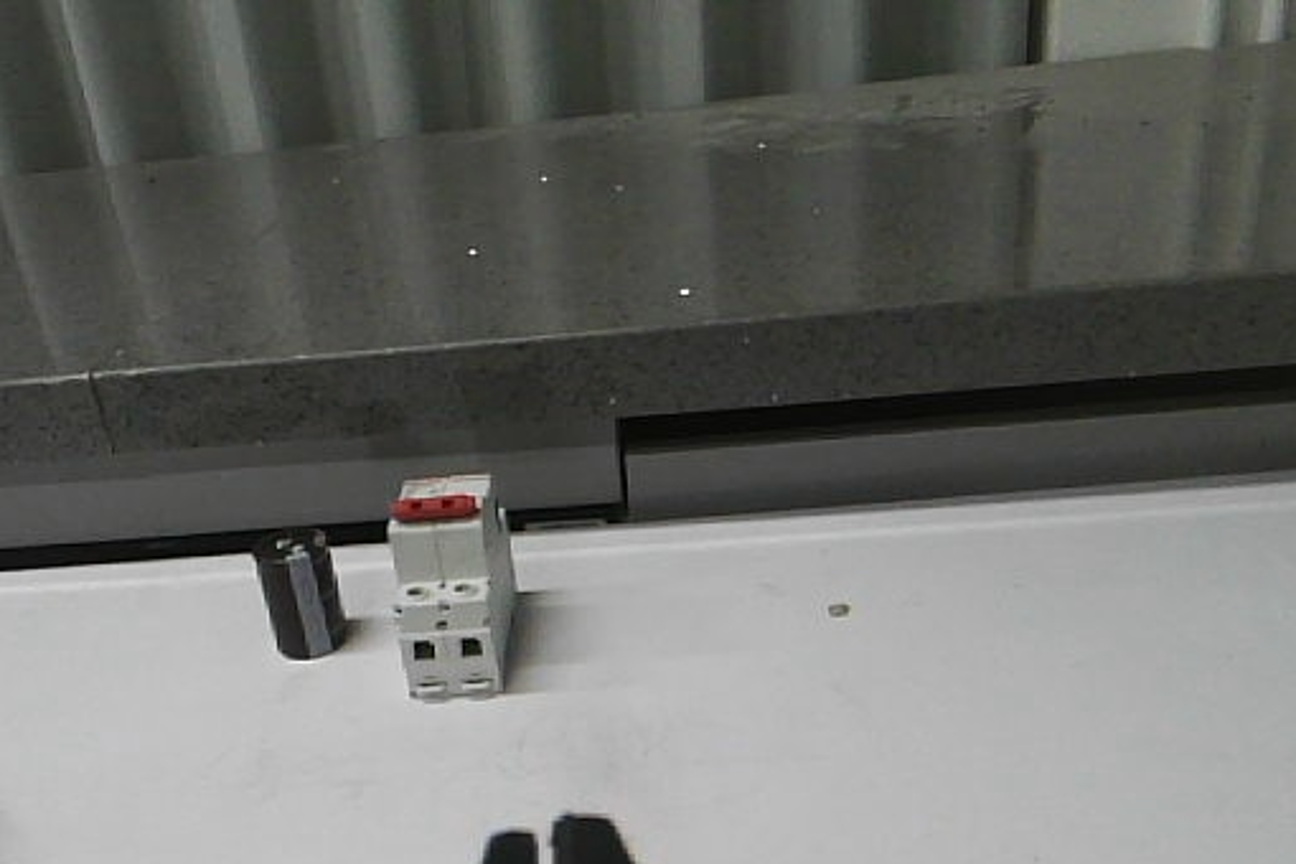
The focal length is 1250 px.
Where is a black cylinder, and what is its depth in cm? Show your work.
Location: (296, 560)
Edges: (286, 533), (318, 653)
Size in pixels = √((318 - 286)² + (653 - 533)²) = 124 px
Physical size ≈ 5.0 cm
Distance from the camera = focal length × physical size / size in pixels = 1250 × 5.0 / 124 = 50.4 cm
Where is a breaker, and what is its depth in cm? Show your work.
Location: (448, 527)
Edges: (446, 476), (461, 694)
Size in pixels = √((461 - 446)² + (694 - 476)²) = 219 px
Physical size ≈ 8.4 cm
Distance from the camera = focal length × physical size / size in pixels = 1250 × 8.4 / 219 = 47.9 cm
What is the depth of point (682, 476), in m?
0.58
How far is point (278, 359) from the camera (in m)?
0.55
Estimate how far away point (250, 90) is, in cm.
103.2
